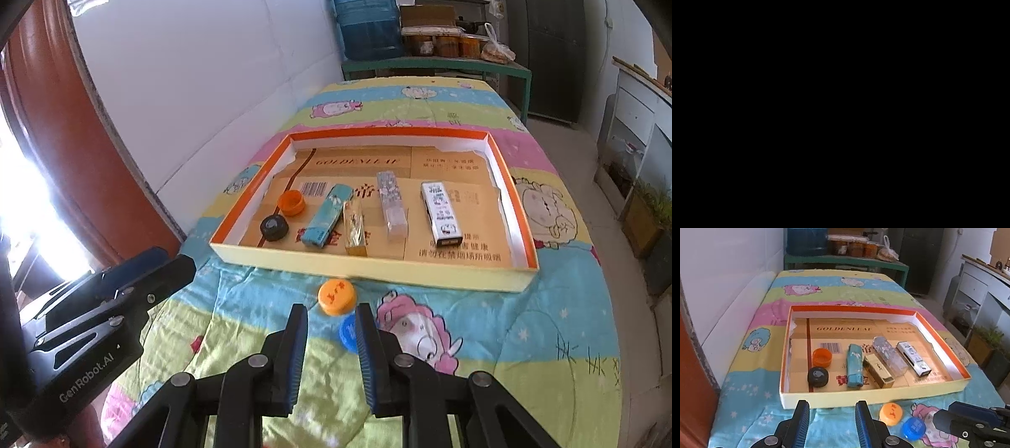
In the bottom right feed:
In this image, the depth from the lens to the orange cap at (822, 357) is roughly 11.3 inches.
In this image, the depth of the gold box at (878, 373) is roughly 10.1 inches.
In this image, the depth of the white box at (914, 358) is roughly 11.7 inches.
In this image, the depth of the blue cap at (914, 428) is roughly 7.8 inches.
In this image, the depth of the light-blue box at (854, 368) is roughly 10.5 inches.
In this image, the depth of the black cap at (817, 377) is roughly 9.8 inches.
